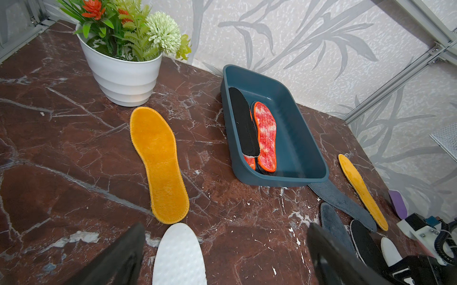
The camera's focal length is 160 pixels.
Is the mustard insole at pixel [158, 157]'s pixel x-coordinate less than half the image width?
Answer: yes
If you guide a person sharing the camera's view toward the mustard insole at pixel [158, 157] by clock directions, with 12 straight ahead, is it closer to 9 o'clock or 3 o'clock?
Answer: 9 o'clock
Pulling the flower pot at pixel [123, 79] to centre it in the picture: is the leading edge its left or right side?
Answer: right
